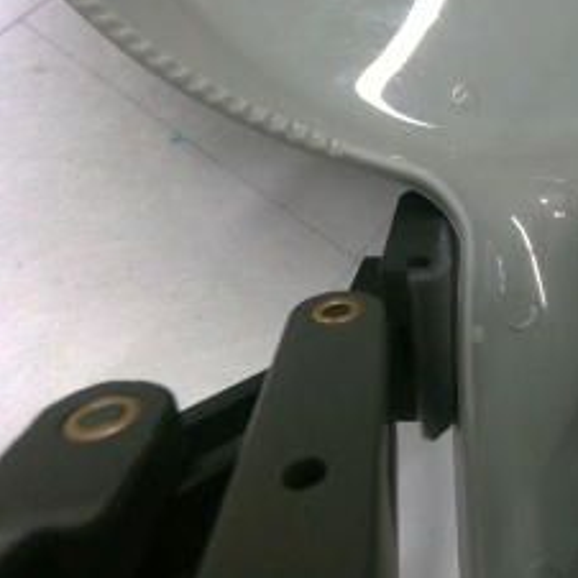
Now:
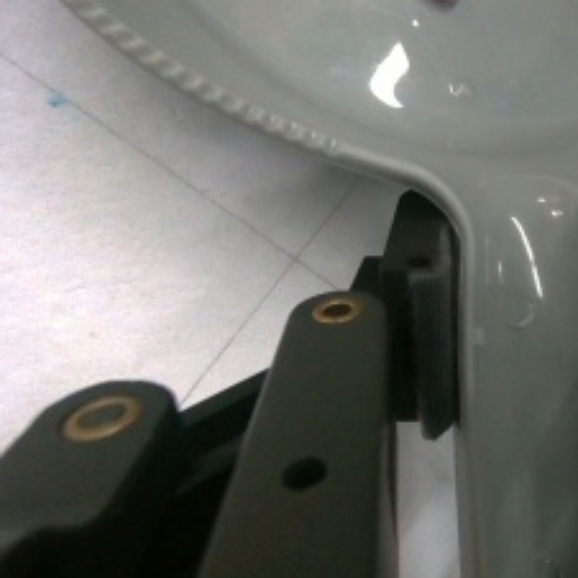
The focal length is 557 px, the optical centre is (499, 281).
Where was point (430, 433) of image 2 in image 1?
on the gripper
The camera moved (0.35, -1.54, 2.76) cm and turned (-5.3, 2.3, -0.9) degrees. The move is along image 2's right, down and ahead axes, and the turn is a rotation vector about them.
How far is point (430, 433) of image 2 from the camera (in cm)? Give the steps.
Same point in image 1: it moves with the camera, so can't triangulate
Estimated depth ≈ 8.3 cm
